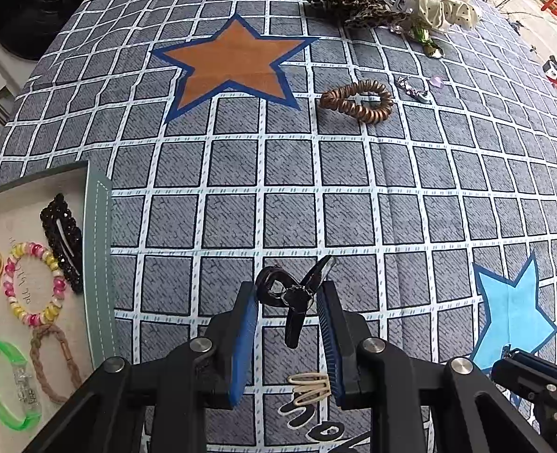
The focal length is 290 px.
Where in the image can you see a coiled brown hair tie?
(356, 103)

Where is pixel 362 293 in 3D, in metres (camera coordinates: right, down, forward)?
(0.054, 0.044, 0.179)

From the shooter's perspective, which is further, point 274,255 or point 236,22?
point 236,22

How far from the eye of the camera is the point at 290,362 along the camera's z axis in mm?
165

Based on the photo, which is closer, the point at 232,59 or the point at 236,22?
the point at 232,59

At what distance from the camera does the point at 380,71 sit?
242 mm

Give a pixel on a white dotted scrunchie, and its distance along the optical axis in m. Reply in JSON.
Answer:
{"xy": [446, 4], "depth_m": 0.213}

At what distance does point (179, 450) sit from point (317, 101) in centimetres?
24.0

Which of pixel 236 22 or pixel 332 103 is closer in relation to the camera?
pixel 332 103

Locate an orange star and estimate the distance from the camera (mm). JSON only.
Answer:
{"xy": [233, 62], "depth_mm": 234}

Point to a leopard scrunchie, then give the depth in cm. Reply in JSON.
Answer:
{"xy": [351, 6], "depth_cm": 23.1}

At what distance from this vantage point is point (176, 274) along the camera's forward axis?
7.02 inches

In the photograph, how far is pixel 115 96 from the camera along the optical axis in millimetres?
218

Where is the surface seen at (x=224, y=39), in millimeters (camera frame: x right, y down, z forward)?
(-56, -186, 245)

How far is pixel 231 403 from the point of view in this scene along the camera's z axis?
0.068 m

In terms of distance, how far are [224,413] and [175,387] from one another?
11.8cm

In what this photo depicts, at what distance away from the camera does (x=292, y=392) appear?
160mm

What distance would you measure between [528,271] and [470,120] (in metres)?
0.155

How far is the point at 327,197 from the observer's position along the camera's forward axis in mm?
198

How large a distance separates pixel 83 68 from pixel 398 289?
366mm

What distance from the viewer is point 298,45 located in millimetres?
246

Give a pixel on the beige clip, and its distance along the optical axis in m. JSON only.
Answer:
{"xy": [309, 386], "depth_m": 0.159}
